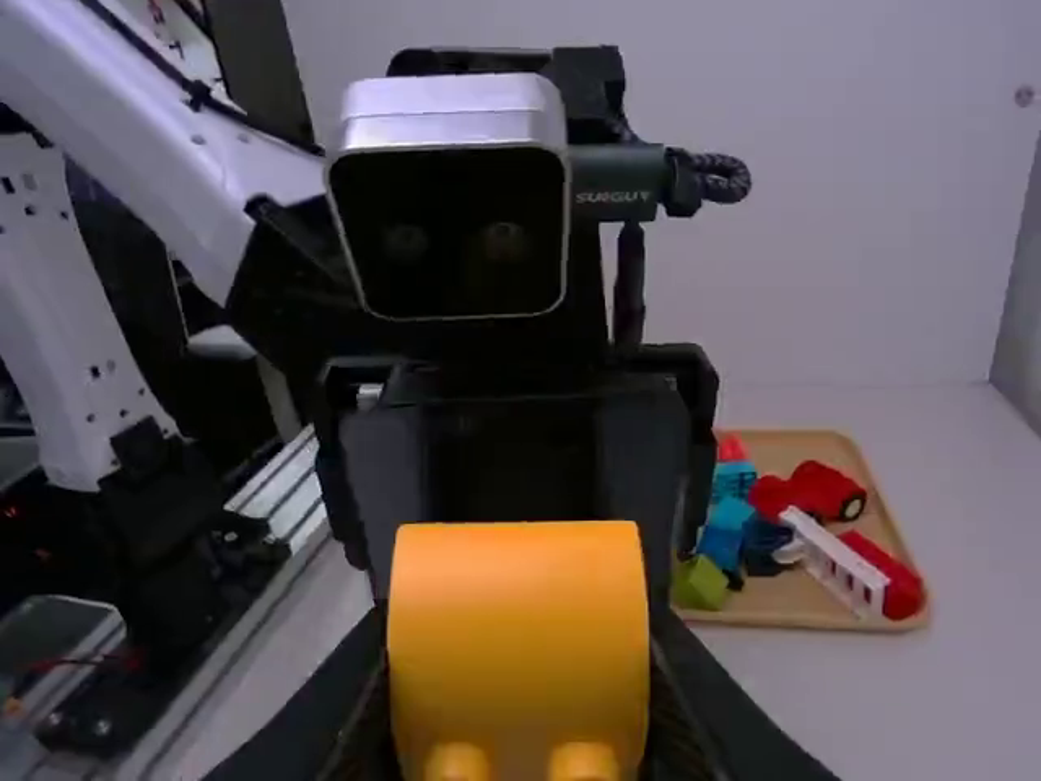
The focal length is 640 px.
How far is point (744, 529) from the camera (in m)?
0.519
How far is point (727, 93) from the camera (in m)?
0.671
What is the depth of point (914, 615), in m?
0.446
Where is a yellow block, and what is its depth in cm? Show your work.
Position in the image: (518, 633)
Opposite edges: (389, 650), (648, 650)
Apparent span = 648 - 389 = 259 px
Actual span ≈ 3.1 cm
Depth = focal length × actual span / apparent span = 640 × 3.1 / 259 = 7.7 cm
